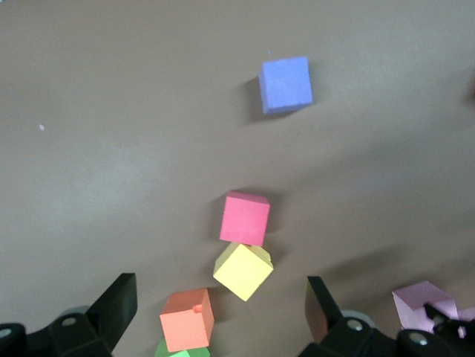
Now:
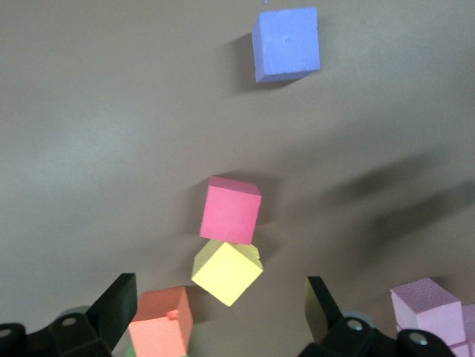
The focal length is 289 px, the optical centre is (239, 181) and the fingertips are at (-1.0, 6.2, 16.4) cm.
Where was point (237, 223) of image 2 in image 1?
[250, 227]
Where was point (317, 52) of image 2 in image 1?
[309, 89]
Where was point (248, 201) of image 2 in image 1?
[259, 209]
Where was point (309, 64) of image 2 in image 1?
[304, 99]
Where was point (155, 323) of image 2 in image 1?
[183, 315]
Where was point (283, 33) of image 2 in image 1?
[281, 76]
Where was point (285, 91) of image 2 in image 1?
[287, 120]
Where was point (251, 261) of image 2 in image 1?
[262, 260]
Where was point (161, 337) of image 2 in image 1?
[188, 328]
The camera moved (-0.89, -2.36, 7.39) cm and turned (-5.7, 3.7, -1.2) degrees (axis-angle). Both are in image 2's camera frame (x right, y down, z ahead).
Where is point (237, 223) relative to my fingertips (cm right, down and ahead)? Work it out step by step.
In image 1: (250, 227)
Lens distortion: small
Without the rotation = (250, 227) rotated by (5.7, -3.7, 1.2) degrees = (231, 198)
Parallax in y = 198 - 223 = -25 px
Pixels from centre = 198 - 181 = 17 px
Depth = (focal length * move down - pixels from centre * move ahead) / parallax = (289 * (-2.36) - 17 * 7.39) / (-25) = (-682.04 - 125.63) / (-25) = -807.67 / (-25) = 32.3 cm
Right of the camera = (x - centre x) * depth / focal length = (237 - 239) * 32.3 / 289 = -0.2 cm
Down from the camera = (y - centre y) * depth / focal length = (223 - 181) * 32.3 / 289 = 4.7 cm
Offset = (right, down, depth) - fingertips = (-0.2, 4.7, 32.3) - (-1.0, 6.2, 16.4) = (0.8, -1.5, 15.9) cm
If I closed now, would that point be between the fingertips? no
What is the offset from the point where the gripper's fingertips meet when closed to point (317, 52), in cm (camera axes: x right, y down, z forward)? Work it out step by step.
In image 1: (309, 89)
Lens distortion: small
Without the rotation = (309, 89) rotated by (5.7, -3.7, 1.2) degrees = (294, 59)
Parallax in x = 294 - 317 = -23 px
Pixels from centre = 294 - 239 = 55 px
Depth = (focal length * move right - pixels from centre * move ahead) / parallax = (289 * (-0.89) - 55 * 7.39) / (-23) = (-257.21 - 406.45) / (-23) = -663.66 / (-23) = 28.9 cm
Right of the camera = (x - centre x) * depth / focal length = (317 - 239) * 28.9 / 289 = 7.8 cm
Down from the camera = (y - centre y) * depth / focal length = (52 - 181) * 28.9 / 289 = -12.9 cm
Offset = (right, down, depth) - fingertips = (7.8, -12.9, 28.9) - (-1.0, 6.2, 16.4) = (8.8, -19.1, 12.5) cm
If I closed now, would that point be between the fingertips? no
